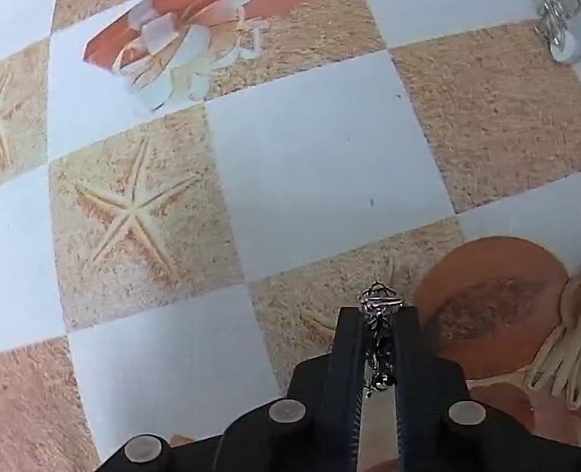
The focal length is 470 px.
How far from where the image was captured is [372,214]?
5.44 inches

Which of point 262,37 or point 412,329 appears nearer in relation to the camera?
point 412,329

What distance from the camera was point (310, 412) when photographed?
0.083 meters

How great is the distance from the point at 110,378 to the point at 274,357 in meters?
0.055

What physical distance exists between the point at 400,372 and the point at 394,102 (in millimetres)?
91

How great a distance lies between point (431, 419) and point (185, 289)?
8.6cm

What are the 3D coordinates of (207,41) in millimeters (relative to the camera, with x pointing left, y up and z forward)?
(33, 71, 161)

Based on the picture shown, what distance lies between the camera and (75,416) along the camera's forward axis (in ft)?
0.448

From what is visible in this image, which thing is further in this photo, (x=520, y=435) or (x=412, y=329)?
(x=412, y=329)

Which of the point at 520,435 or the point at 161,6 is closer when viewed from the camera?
the point at 520,435

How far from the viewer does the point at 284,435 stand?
78 millimetres

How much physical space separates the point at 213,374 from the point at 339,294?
0.146ft

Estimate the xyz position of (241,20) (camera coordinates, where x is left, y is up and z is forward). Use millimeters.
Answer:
(21, 80, 162)

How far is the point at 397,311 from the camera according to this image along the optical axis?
117 millimetres

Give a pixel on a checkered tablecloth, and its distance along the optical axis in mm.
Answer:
(315,138), 146 mm

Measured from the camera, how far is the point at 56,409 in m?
0.138

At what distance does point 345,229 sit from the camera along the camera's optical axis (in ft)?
0.454

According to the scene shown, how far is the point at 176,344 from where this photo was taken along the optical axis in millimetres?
137

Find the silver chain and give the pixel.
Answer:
[379, 328]
